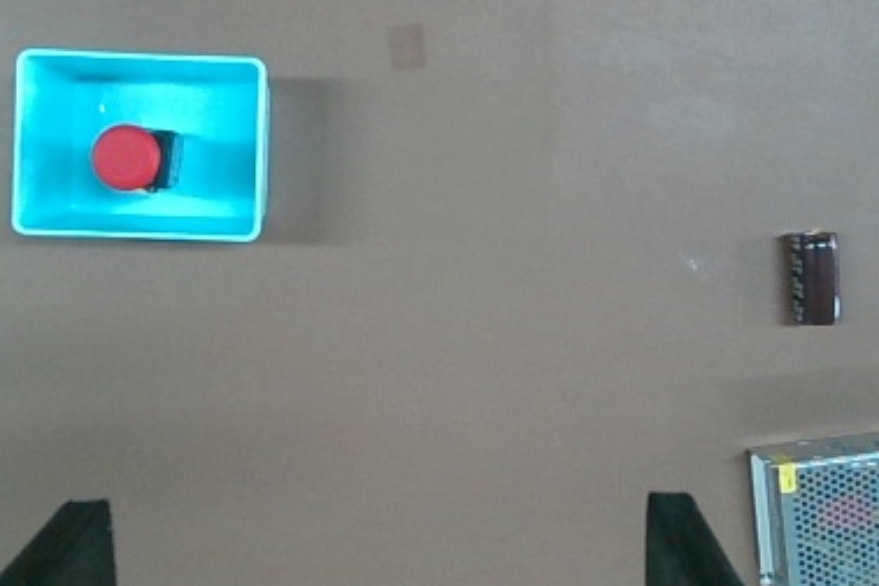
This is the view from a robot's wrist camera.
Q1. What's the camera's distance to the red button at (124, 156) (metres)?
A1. approximately 0.52 metres

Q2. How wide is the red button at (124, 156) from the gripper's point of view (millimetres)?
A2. approximately 40 millimetres

